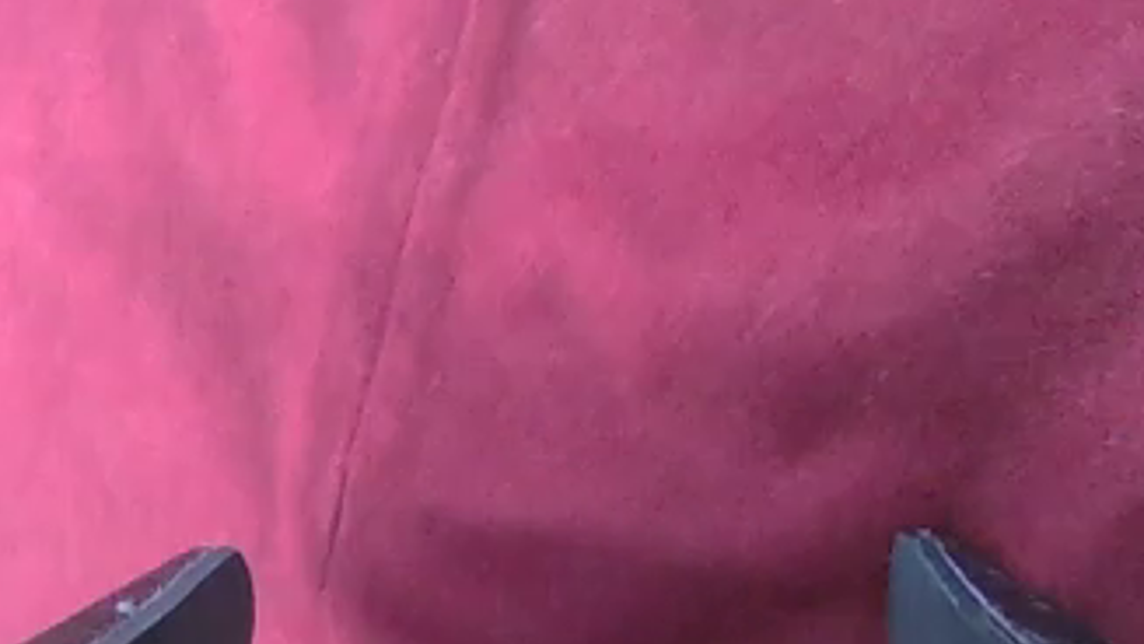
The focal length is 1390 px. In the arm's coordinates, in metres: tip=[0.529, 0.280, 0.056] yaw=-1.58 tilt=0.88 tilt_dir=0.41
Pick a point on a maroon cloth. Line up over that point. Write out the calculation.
Maroon cloth: pixel (613, 85)
Spot straight below the gripper: (598, 560)
Error right in the picture ≈ 0.002 m
Error up in the picture ≈ 0.053 m
Picture right, in the arm's axes = (cos(yaw), sin(yaw)) = (cos(-1.58), sin(-1.58)) = (-0.009, -1.000)
Picture up, in the arm's axes = (-sin(yaw), cos(yaw)) = (1.000, -0.009)
Move = error right * picture right + error up * picture up = 0.002 * (-0.009, -1.000) + 0.053 * (1.000, -0.009) = (0.053, -0.002) m
Goal = tip + move = (0.529, 0.280) + (0.053, -0.002) = (0.582, 0.278) m
Distance to move = sqrt(0.053^2 + (-0.002)^2) = 0.053 m
Lined up already (within 0.02 m)? 0.053 >= 0.02, so no
